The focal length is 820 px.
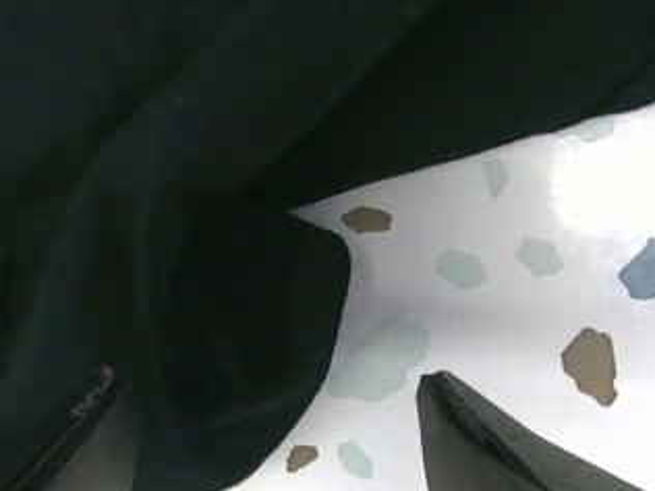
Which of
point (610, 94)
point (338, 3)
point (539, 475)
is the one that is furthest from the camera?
point (610, 94)

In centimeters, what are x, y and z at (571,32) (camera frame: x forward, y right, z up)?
(15.2, 4.4, 3.9)

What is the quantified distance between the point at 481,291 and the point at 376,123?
0.146 ft

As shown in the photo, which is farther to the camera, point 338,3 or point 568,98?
point 568,98

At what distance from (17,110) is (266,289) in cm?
6.7

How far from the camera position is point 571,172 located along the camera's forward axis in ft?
0.544

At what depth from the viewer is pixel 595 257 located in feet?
0.561

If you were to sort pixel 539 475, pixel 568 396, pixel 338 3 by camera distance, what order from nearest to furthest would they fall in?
pixel 539 475
pixel 338 3
pixel 568 396

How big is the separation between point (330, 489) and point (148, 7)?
4.75 inches

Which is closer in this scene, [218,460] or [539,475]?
[539,475]

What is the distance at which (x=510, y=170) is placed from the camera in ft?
0.548

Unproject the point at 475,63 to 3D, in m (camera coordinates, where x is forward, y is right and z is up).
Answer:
(0.155, 0.027, 0.034)

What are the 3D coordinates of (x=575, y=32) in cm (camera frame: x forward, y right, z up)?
(15.2, 4.5, 3.9)

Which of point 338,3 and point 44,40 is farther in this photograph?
point 44,40

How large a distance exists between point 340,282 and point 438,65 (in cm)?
4.8

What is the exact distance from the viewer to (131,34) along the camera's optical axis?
16.6cm

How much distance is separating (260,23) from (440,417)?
69 millimetres

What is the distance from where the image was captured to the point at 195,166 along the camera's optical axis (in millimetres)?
133

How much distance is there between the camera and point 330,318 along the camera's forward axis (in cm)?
17.2

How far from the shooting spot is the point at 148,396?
16.0cm

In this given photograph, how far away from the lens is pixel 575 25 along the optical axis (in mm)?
152

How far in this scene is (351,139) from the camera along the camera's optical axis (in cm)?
16.1

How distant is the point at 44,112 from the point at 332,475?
4.28 inches
